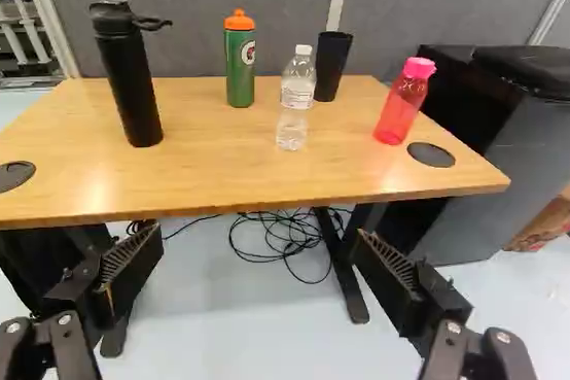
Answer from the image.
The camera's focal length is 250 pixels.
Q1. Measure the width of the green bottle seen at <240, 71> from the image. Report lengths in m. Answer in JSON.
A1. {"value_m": 0.074}

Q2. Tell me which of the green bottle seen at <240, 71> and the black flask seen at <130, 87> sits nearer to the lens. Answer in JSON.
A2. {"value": "black flask"}

